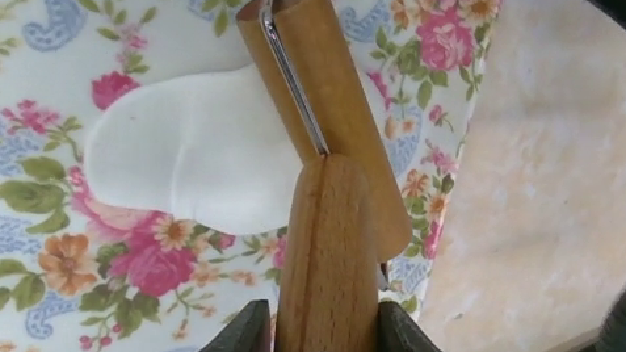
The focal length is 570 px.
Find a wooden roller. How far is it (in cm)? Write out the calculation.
Pixel: (328, 276)
Edges: (282, 285), (377, 292)
Size in the image = sqrt((377 - 282)**2 + (292 - 285)**2) = 95 px
Actual size ~ 2.2 cm
Distance = focal length * actual size / size in the image = 570 * 2.2 / 95 = 13.2 cm
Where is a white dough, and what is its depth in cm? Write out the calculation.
Pixel: (189, 154)
Edges: (179, 78), (201, 222)
Size in the image = sqrt((201 - 179)**2 + (222 - 78)**2) = 146 px
Actual size ~ 5.7 cm
Distance = focal length * actual size / size in the image = 570 * 5.7 / 146 = 22.3 cm
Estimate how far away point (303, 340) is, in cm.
10.9
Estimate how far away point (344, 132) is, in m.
0.175
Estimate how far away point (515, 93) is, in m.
0.282
